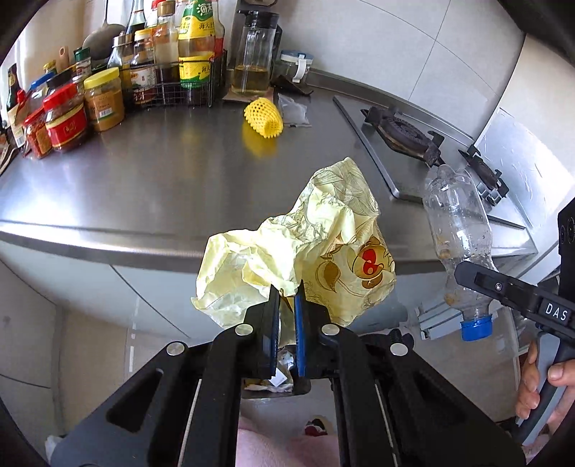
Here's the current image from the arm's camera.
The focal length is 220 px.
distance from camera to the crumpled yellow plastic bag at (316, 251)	9.8 centimetres
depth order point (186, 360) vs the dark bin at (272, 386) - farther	the dark bin at (272, 386)
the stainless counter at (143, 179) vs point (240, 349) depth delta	14.8 centimetres
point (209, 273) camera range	11.7 centimetres
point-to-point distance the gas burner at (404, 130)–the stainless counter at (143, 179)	48.3 centimetres
